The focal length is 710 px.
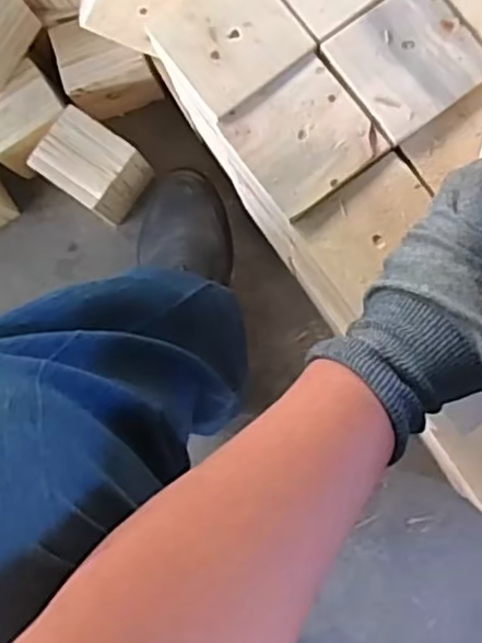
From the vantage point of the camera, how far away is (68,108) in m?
0.749

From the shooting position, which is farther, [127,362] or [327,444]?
[127,362]

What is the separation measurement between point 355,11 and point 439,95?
8.8cm

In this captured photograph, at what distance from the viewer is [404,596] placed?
29.61 inches

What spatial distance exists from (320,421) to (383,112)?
9.70 inches

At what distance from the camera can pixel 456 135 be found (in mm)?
486

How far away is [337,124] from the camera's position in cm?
48.9

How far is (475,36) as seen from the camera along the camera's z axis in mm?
486

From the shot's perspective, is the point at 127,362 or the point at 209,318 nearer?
the point at 127,362

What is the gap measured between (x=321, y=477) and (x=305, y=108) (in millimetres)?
275

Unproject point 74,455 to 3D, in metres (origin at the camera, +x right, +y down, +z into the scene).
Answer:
(-0.074, 0.059, 0.326)

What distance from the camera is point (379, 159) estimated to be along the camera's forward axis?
1.605 feet

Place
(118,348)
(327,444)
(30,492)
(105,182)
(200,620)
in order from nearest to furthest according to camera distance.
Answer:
(200,620), (30,492), (327,444), (118,348), (105,182)

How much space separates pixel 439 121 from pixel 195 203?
0.321 meters

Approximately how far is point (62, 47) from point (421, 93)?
445mm

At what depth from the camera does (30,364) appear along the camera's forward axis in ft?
1.168

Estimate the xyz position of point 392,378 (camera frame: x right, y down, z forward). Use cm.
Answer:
(7.8, 2.9, 36.6)

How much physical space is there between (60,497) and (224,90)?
1.005ft

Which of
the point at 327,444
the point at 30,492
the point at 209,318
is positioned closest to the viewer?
the point at 30,492

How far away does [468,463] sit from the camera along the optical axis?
2.000ft

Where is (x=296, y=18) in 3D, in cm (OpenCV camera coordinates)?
(4.0, -21.9, 49.9)

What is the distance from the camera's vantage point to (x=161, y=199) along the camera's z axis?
0.759 m

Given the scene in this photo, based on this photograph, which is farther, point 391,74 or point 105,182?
point 105,182
